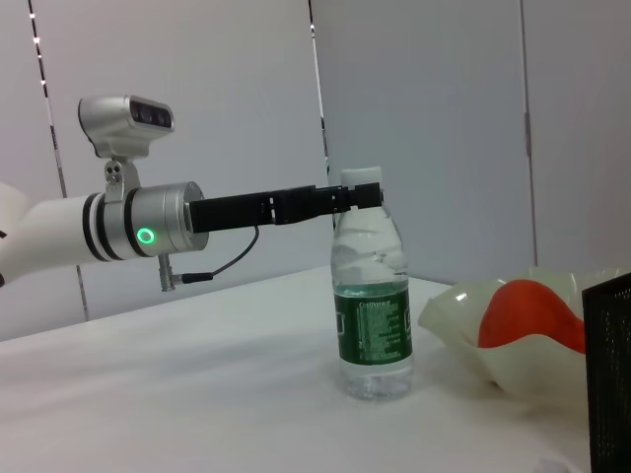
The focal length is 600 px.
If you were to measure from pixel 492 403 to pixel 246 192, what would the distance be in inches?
22.96

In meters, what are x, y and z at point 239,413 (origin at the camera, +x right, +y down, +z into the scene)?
(-0.066, 0.139, 0.476)

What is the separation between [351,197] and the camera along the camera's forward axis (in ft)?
1.428

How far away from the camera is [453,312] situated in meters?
0.528

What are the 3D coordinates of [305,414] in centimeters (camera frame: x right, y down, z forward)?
(-1.3, 13.5, 46.0)

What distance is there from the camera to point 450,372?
1.668 ft

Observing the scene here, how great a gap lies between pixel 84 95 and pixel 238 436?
57.2 centimetres

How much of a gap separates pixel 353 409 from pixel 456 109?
0.420 m

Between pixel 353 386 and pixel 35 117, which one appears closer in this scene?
pixel 353 386

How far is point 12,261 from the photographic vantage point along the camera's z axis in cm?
48.5

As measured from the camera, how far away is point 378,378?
0.447 meters

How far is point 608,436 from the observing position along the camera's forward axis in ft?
1.060

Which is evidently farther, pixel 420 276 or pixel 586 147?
pixel 420 276

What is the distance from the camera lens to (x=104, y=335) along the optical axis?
747 millimetres

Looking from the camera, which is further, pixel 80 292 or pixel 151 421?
pixel 80 292

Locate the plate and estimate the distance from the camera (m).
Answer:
(463,315), 0.532 m

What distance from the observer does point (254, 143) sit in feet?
3.066

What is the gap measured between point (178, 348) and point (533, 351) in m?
0.401
